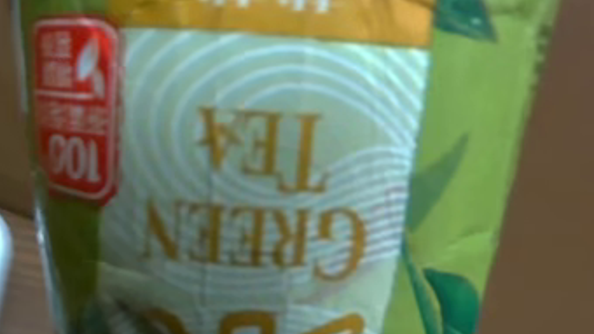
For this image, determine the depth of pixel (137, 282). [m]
0.060 m.
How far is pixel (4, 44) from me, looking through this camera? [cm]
25.4 cm.
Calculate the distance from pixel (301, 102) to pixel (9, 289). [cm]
32.5 cm.
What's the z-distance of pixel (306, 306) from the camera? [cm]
6.1 cm.
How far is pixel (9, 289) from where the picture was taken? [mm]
319 mm.
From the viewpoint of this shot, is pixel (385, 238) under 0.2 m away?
Yes.
